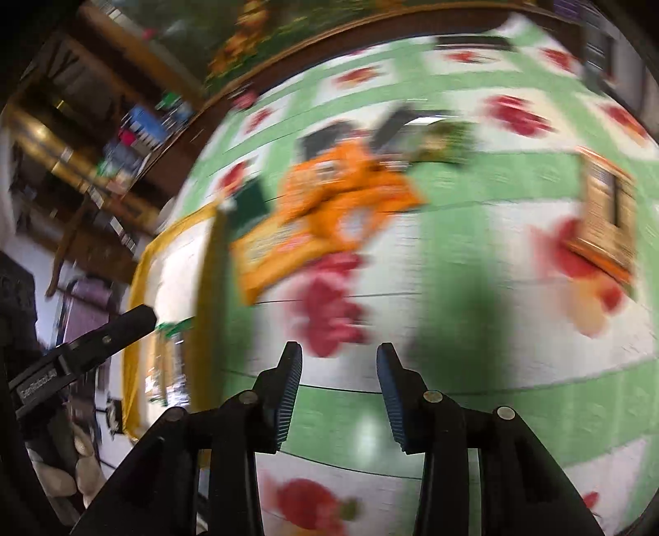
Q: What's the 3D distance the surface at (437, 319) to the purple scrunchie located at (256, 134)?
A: I'd need a view that shows the purple scrunchie, and this one doesn't.
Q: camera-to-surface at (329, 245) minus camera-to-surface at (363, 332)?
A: 0.029 m
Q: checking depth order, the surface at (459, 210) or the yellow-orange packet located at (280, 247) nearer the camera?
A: the surface at (459, 210)
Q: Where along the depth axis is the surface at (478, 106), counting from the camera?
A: 0.200 m
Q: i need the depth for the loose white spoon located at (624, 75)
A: This photo doesn't show any loose white spoon.
